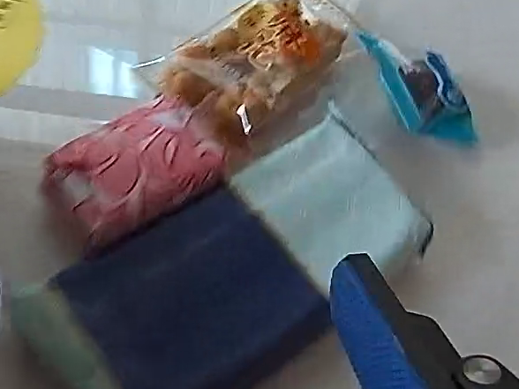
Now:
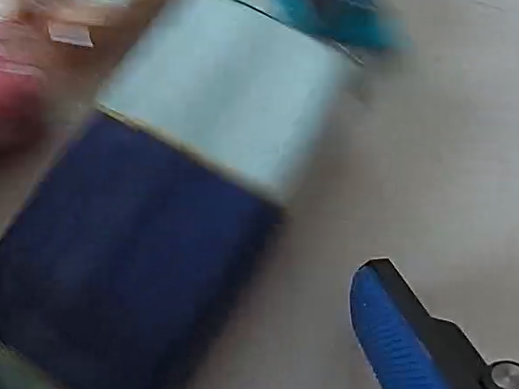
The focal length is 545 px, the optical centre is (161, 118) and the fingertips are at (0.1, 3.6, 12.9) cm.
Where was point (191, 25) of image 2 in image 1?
[317, 136]
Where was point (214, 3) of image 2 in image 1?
[339, 129]
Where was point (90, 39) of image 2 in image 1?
[249, 124]
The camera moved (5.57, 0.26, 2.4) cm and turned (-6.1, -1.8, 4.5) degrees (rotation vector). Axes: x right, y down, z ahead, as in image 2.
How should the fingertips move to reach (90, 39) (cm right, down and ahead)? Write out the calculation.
In image 1: (249, 124)
Lens distortion: small
Corrected for the turn = (249, 124) rotated by (6.1, 1.8, -4.5) degrees = (265, 58)
Parallax in x = 265 - 90 = 175 px
Pixels from centre = 265 - 161 = 104 px
Depth = (focal length · move right - pixels from centre · move ahead) / parallax = (545 · 5.57 - 104 · 2.4) / 175 = (3035.65 - 249.6) / 175 = 2786.05 / 175 = 15.9 cm
Right of the camera = (x - centre x) · depth / focal length = (90 - 161) · 15.9 / 545 = -2.1 cm
Down from the camera = (y - centre y) · depth / focal length = (39 - 118) · 15.9 / 545 = -2.3 cm
From the fingertips = (right, down, depth) - fingertips = (-2.1, -2.3, 15.9) - (0.1, 3.6, 12.9) = (-2.2, -5.9, 3.0) cm
Between the fingers? no
